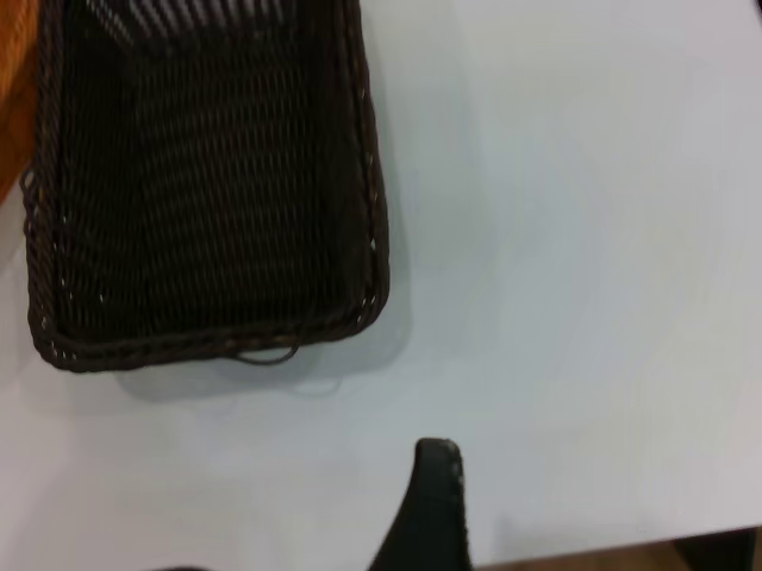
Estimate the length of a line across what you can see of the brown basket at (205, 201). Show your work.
Real span ≈ 20.7 cm
Edges: (23, 187), (380, 171)
Span in pixels = √((380 - 23)² + (187 - 171)²) = 357 px
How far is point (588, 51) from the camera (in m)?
0.507
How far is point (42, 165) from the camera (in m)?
0.426
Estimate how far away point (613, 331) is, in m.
0.448
